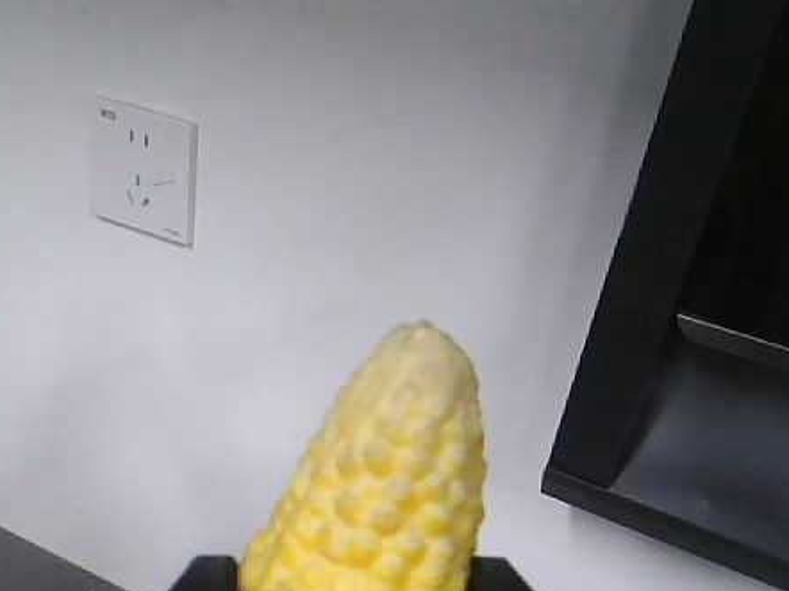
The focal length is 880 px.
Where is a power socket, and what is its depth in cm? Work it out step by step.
Location: (143, 170)
Edges: (139, 232), (146, 109)
Apparent size = sqrt((146 - 139)**2 + (232 - 109)**2) = 123 px
Actual size ~ 8.9 cm
Depth = focal length * actual size / apparent size = 880 * 8.9 / 123 = 63.7 cm
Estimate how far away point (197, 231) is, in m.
0.638
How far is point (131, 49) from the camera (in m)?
0.603
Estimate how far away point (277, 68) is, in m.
0.559
